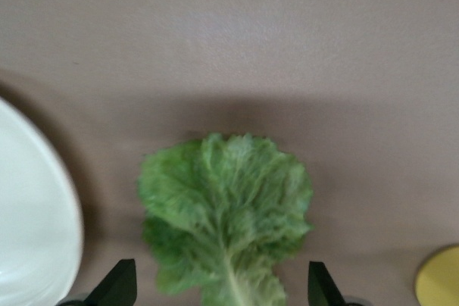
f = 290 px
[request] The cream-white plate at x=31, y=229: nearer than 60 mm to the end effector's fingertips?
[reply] no
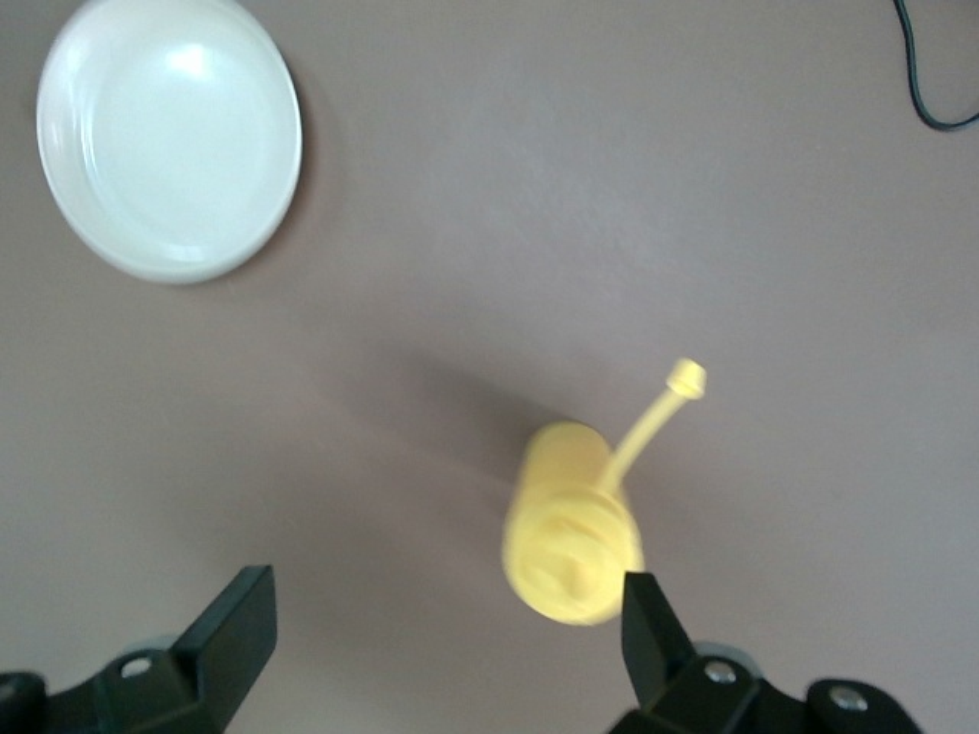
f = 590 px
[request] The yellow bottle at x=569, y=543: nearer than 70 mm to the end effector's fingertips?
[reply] no
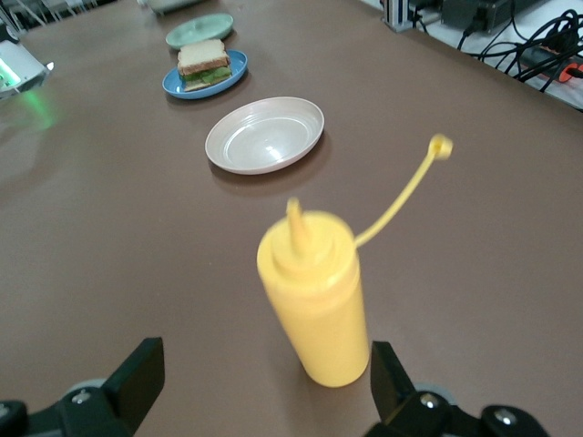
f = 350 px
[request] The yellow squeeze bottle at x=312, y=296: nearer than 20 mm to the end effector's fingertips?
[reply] no
